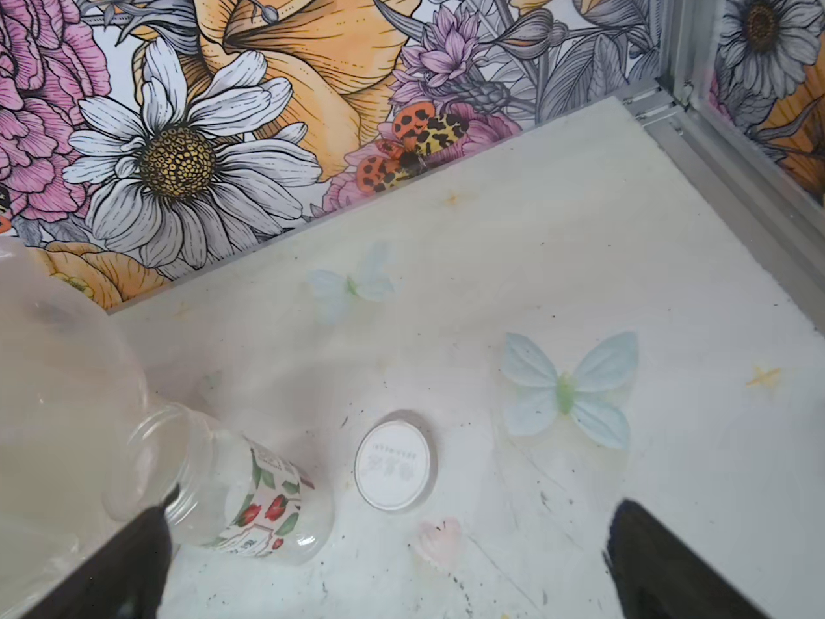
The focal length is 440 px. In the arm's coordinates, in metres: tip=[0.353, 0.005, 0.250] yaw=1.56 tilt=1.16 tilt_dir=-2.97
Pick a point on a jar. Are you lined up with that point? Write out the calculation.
Jar: pixel (243, 505)
Where the gripper would land if lowered straight down: (538, 603)
Gap right in the image ≈ -0.149 m
Gap up in the image ≈ 0.041 m
Image right, in the arm's axes = (cos(yaw), sin(yaw)) = (cos(1.56), sin(1.56)) = (0.011, 1.000)
Image up, in the arm's axes = (-sin(yaw), cos(yaw)) = (-1.000, 0.011)
Move = gap right × image right + gap up × image up = -0.149 × (0.011, 1.000) + 0.041 × (-1.000, 0.011) = (-0.043, -0.149) m
Target = tip + move = (0.353, 0.005) + (-0.043, -0.149) = (0.310, -0.144) m
Length of the move = √((-0.043)² + (-0.149)²) = 0.155 m
Lined up (within 0.02 m)? 0.155 ≥ 0.02, so no
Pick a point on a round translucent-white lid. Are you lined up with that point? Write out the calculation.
Round translucent-white lid: pixel (394, 456)
Where the gripper would land if lowered straight down: (538, 603)
Gap right in the image ≈ -0.091 m
Gap up in the image ≈ 0.090 m
Image right, in the arm's axes = (cos(yaw), sin(yaw)) = (cos(1.56), sin(1.56)) = (0.011, 1.000)
Image up, in the arm's axes = (-sin(yaw), cos(yaw)) = (-1.000, 0.011)
Move = gap right × image right + gap up × image up = -0.091 × (0.011, 1.000) + 0.090 × (-1.000, 0.011) = (-0.091, -0.090) m
Target = tip + move = (0.353, 0.005) + (-0.091, -0.090) = (0.262, -0.085) m
Length of the move = √((-0.091)² + (-0.090)²) = 0.128 m
Lined up (within 0.02 m)? 0.128 ≥ 0.02, so no
